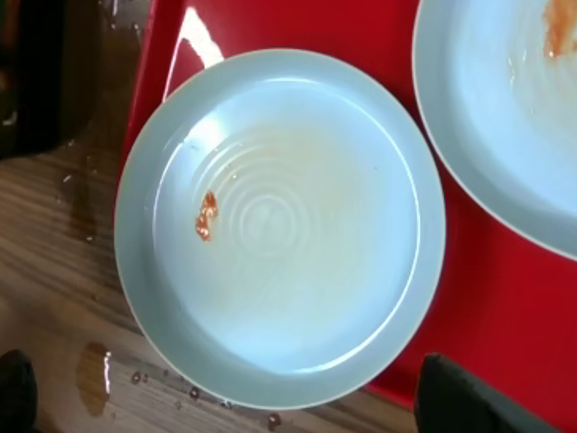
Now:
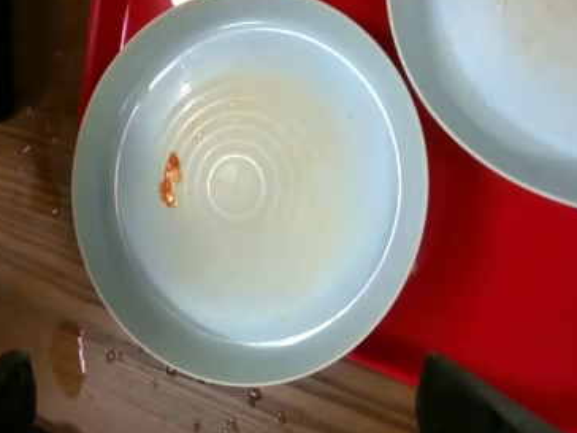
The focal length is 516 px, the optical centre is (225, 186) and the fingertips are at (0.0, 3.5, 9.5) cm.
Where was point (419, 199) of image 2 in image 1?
[436, 246]
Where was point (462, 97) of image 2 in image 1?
[476, 156]
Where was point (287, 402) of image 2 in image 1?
[305, 428]
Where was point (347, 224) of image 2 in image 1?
[370, 265]
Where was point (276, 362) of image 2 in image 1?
[297, 389]
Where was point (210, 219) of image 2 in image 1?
[242, 254]
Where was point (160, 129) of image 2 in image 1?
[199, 169]
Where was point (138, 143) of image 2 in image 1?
[178, 181]
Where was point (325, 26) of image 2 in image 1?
[354, 86]
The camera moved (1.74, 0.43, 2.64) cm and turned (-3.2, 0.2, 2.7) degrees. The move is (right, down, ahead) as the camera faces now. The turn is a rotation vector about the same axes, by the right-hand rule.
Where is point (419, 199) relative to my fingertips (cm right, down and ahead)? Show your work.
In image 1: (436, 246)
Lens distortion: small
Corrected for the turn = (436, 246) rotated by (3.2, -0.2, -2.7) degrees = (435, 207)
Parallax in x = 435 - 419 = 16 px
Pixels from centre = 435 - 225 = 210 px
Depth = (focal length * move right - pixels from centre * move ahead) / parallax = (516 * 1.74 - 210 * 2.64) / 16 = (897.84 - 554.4) / 16 = 343.44 / 16 = 21.5 cm
Right of the camera = (x - centre x) * depth / focal length = (419 - 225) * 21.5 / 516 = 8.1 cm
Down from the camera = (y - centre y) * depth / focal length = (199 - 186) * 21.5 / 516 = 0.5 cm
From the fingertips = (right, down, depth) - fingertips = (8.1, 0.5, 21.5) - (0.0, 3.5, 9.5) = (8.1, -3.0, 12.0) cm
Would closing now pinch that exact spot? no
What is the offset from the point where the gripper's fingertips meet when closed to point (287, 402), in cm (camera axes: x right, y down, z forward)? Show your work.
In image 1: (305, 428)
Lens distortion: small
Corrected for the turn = (305, 428) rotated by (3.2, -0.2, -2.7) degrees = (312, 390)
Parallax in x = 312 - 287 = 25 px
Pixels from centre = 312 - 225 = 87 px
Depth = (focal length * move right - pixels from centre * move ahead) / parallax = (516 * 1.74 - 87 * 2.64) / 25 = (897.84 - 229.68) / 25 = 668.16 / 25 = 26.7 cm
Right of the camera = (x - centre x) * depth / focal length = (287 - 225) * 26.7 / 516 = 3.2 cm
Down from the camera = (y - centre y) * depth / focal length = (402 - 186) * 26.7 / 516 = 11.2 cm
From the fingertips = (right, down, depth) - fingertips = (3.2, 11.2, 26.7) - (0.0, 3.5, 9.5) = (3.2, 7.7, 17.2) cm
Would closing now pinch that exact spot? no
